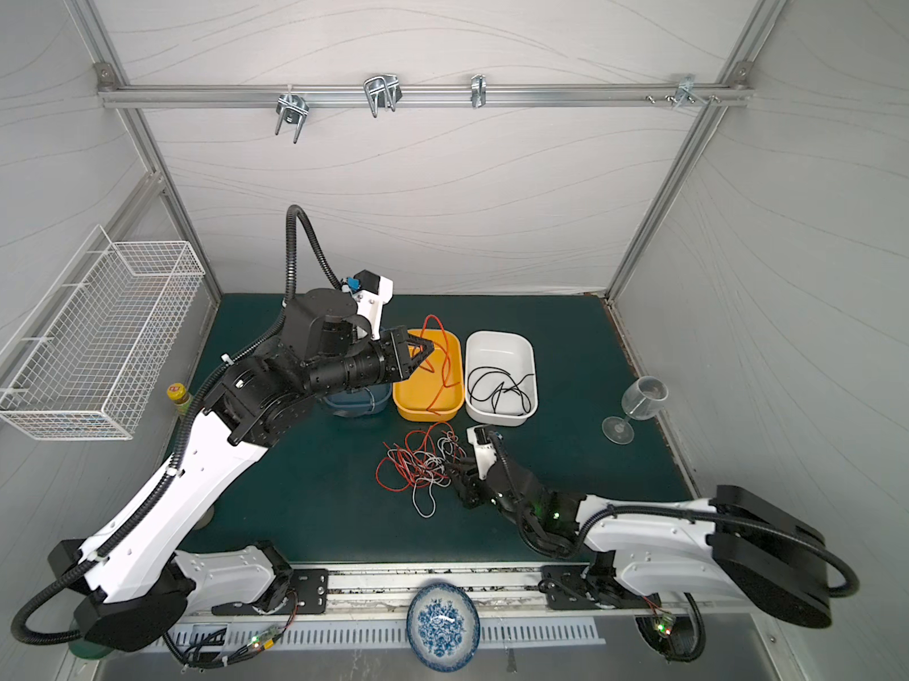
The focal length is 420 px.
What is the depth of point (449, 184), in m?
0.989
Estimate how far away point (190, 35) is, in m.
0.766
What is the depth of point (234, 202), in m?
1.019
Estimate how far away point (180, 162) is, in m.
0.944
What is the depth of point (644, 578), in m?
0.624
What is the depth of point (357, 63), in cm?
79.9
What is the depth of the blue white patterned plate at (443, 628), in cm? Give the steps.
Real size ~ 12.2 cm
Edges: (406, 628), (480, 628)
Size in the image = 480 - 406 = 74 px
Depth = focal length * real size / size in the image = 420 * 12.2 / 74 = 69.2 cm
